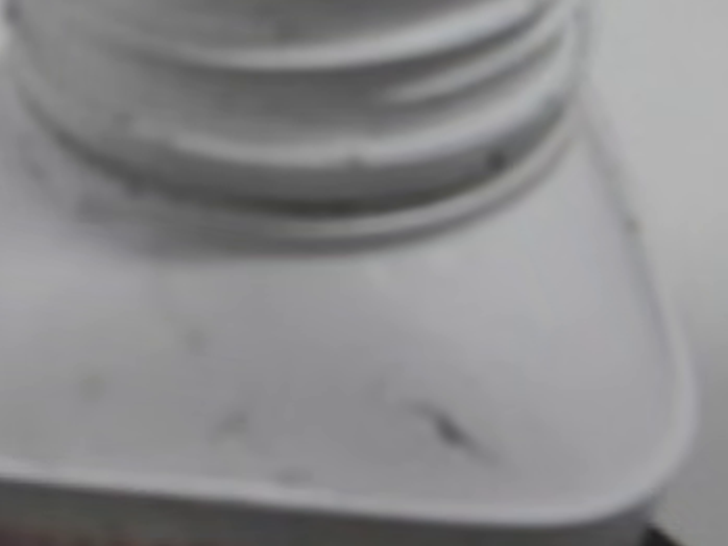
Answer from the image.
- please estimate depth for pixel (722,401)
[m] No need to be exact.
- roughly 0.19 meters
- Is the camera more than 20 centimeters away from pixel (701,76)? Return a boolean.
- true
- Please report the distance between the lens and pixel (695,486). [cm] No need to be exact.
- roughly 17 centimeters
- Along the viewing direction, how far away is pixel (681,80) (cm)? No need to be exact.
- roughly 26 centimeters
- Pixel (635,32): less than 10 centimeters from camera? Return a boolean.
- false
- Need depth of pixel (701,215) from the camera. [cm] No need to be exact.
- roughly 22 centimeters
